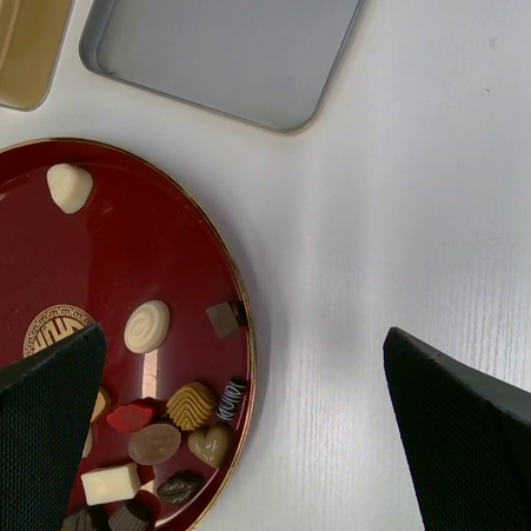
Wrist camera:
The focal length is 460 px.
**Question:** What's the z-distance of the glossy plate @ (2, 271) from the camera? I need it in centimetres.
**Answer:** 35.2 cm

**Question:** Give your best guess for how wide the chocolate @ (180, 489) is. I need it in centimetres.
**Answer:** 2.6 cm

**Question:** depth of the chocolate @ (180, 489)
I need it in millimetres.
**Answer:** 297 mm

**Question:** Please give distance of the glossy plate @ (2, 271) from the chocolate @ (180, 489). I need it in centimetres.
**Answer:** 21.1 cm

